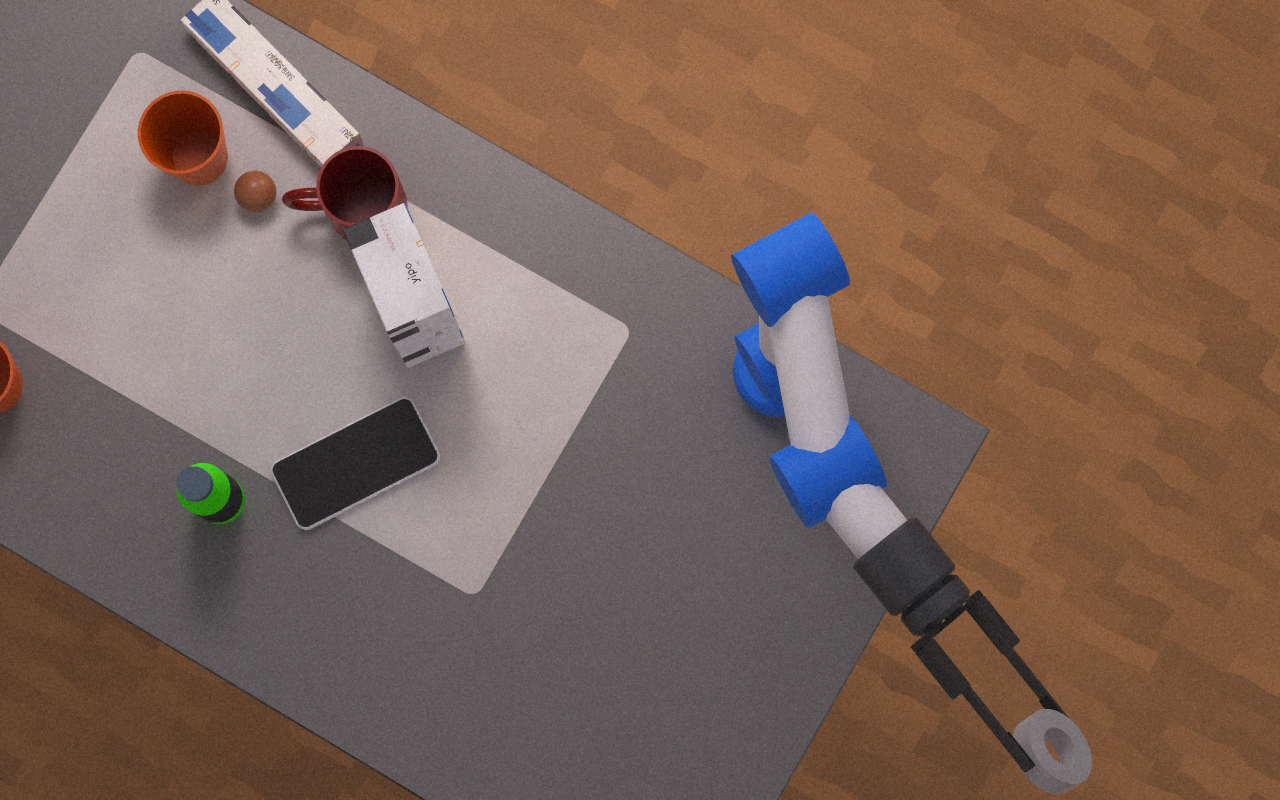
The distance from the spot at column 280, row 451 to the box @ column 404, row 285 is 0.25 m.
Between the spot at column 389, row 405 and the cup @ column 184, row 137, the distance is 0.33 m.
The box @ column 404, row 285 lies at roughly 2.07 m from the camera.
Relative to the camera, the ball @ column 255, row 191 sits at a depth of 2.22 m.
The depth at the spot at column 215, row 514 is 2.15 m.
The picture puts the spot at column 335, row 197 at a depth of 2.26 m.
Taking depth into account, the spot at column 298, row 102 and the ball @ column 255, row 191 are 0.09 m apart.
